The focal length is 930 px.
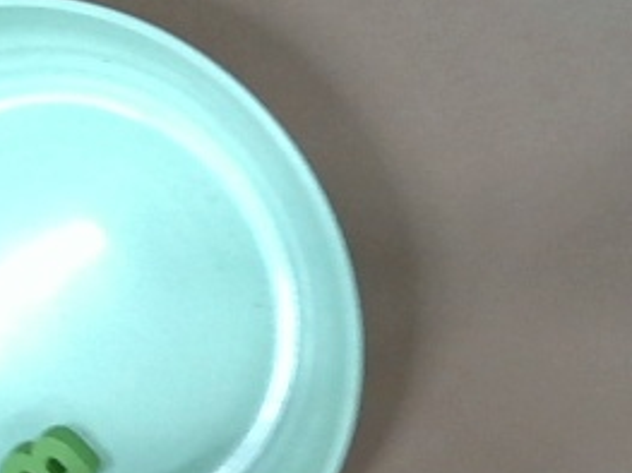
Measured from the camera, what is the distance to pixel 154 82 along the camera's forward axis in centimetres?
26.9

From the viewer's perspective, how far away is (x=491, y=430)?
28.7cm

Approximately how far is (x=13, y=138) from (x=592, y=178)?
175 mm

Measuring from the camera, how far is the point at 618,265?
27.2 cm

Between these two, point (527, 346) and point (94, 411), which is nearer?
point (527, 346)

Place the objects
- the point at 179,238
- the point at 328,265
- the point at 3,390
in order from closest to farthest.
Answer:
the point at 328,265 → the point at 179,238 → the point at 3,390

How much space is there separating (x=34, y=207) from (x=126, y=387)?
0.212 ft

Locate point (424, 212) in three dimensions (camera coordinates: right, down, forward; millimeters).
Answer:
(32, -7, 278)

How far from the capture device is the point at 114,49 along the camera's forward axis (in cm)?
26.5

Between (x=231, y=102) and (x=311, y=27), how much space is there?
0.118 ft

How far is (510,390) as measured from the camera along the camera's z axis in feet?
0.932

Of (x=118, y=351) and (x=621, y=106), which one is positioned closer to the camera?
(x=621, y=106)

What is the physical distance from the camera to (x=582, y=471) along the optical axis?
0.935 ft

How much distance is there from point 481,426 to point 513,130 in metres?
0.091

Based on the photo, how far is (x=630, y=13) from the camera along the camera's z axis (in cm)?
25.8

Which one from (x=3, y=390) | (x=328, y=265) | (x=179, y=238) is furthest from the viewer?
(x=3, y=390)

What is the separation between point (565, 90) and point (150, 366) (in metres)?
0.152

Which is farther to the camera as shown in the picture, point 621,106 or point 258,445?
point 258,445

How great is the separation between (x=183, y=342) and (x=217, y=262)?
29 millimetres

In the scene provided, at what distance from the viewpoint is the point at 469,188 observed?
274 millimetres

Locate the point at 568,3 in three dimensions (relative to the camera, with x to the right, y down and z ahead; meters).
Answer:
(0.070, -0.064, 0.261)

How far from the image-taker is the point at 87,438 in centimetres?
30.4

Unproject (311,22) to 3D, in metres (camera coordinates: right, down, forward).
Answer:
(-0.002, -0.062, 0.273)
